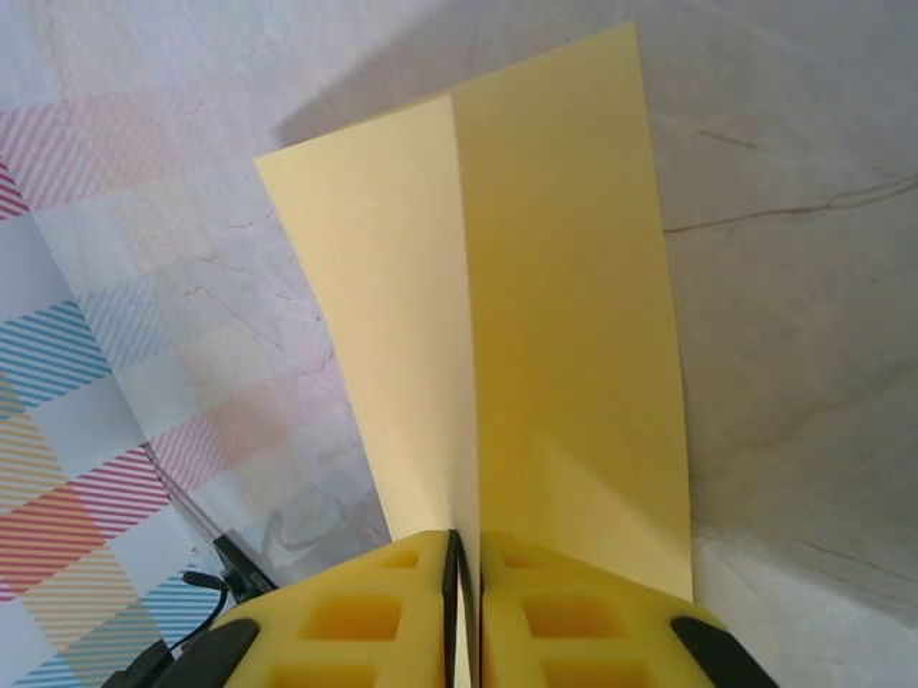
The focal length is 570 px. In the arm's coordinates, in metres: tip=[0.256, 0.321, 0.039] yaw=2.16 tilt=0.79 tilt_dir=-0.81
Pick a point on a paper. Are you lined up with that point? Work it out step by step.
Paper: pixel (571, 397)
Where the gripper would land if it went straight down: (547, 482)
Offset right in the picture ~ 0.002 m
Offset up in the picture ~ 0.021 m
Picture right, in the arm's axes = (cos(yaw), sin(yaw)) = (cos(2.16), sin(2.16)) = (-0.556, 0.831)
Picture up, in the arm's axes = (-sin(yaw), cos(yaw)) = (-0.831, -0.556)
Move = offset right * picture right + offset up * picture up = 0.002 * (-0.556, 0.831) + 0.021 * (-0.831, -0.556) = (-0.019, -0.010) m
Goal = tip + move = (0.256, 0.321) + (-0.019, -0.010) = (0.237, 0.311) m
Distance to move = sqrt((-0.019)**2 + (-0.010)**2) = 0.021 m
Lined up (within 0.02 m)? 0.021 >= 0.02, so no
